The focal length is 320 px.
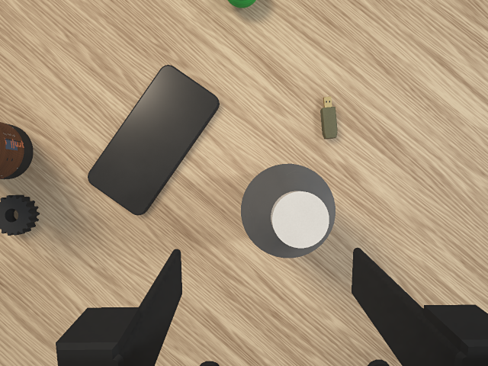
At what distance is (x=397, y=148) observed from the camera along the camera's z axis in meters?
0.36

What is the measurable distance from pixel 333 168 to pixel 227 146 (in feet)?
0.40

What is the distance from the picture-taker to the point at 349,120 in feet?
1.18

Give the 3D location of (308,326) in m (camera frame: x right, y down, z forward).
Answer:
(0.073, 0.161, 0.358)

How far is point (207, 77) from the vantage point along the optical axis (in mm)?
362

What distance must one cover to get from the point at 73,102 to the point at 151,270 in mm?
212

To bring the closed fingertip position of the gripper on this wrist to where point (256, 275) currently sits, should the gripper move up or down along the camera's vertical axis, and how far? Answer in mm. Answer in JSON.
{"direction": "down", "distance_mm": 65}

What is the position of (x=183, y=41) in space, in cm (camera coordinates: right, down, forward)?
(-6.9, -16.2, 36.3)

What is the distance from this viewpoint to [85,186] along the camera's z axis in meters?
0.36

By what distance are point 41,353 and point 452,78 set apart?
1.834 ft

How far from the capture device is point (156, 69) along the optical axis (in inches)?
14.31

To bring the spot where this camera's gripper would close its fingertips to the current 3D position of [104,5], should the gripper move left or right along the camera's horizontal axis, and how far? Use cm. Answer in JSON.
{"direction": "left", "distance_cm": 16.9}

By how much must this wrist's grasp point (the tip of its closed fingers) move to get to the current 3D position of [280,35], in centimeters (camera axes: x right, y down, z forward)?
(3.2, -20.5, 22.3)

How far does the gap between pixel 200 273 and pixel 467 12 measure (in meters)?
0.42

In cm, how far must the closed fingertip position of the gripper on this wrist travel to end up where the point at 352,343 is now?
28.4

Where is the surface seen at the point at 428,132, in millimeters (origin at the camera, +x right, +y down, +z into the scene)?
(206, -57, 356)

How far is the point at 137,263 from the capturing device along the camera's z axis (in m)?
0.36

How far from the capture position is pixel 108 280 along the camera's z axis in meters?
0.36

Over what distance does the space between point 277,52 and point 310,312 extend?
0.968ft

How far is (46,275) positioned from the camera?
1.197 feet

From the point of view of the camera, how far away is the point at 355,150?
35.8 cm

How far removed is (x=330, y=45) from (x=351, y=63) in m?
0.03
